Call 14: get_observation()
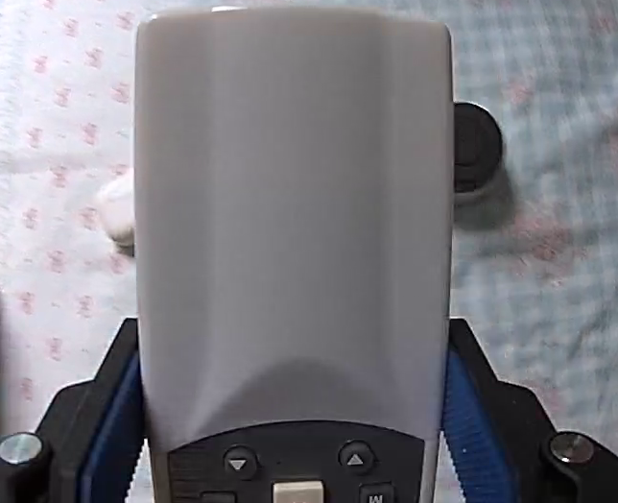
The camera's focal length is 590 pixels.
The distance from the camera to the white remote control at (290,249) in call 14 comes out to 98 millimeters.
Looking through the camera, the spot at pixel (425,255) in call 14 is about 104 millimeters away.
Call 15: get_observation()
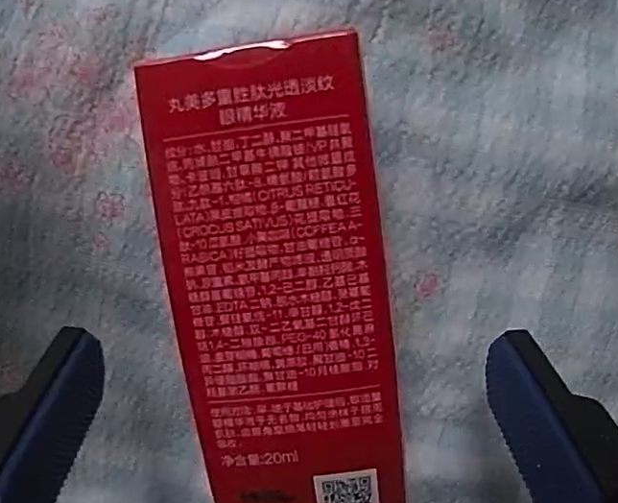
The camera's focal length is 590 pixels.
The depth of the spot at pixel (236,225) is 103 millimeters.
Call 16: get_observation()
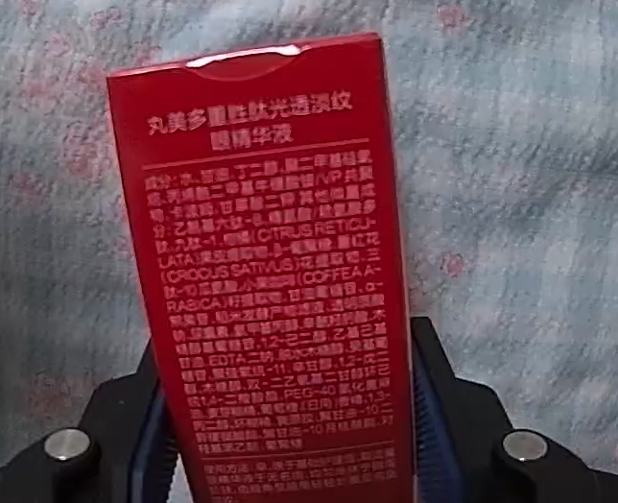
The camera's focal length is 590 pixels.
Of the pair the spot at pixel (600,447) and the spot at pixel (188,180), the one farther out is the spot at pixel (600,447).
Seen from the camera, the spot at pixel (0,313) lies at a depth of 142 millimeters.
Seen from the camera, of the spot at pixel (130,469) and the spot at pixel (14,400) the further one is the spot at pixel (14,400).
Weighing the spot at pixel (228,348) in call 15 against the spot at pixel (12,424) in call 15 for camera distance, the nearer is the spot at pixel (12,424) in call 15.
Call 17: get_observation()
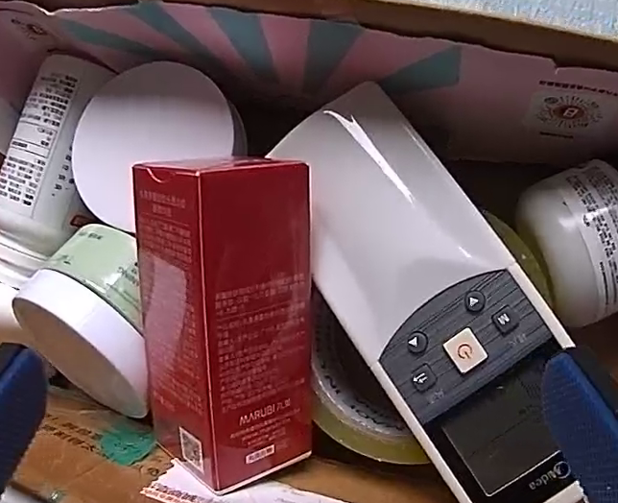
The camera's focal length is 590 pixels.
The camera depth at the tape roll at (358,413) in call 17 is 198 millimeters.
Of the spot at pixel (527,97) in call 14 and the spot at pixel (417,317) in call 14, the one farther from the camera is the spot at pixel (527,97) in call 14.
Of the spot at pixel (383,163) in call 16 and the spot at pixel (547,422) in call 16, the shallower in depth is the spot at pixel (383,163) in call 16.
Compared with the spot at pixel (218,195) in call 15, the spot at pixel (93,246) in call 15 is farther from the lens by 36 millimeters.
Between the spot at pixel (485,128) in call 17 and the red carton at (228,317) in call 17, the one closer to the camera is the red carton at (228,317) in call 17.
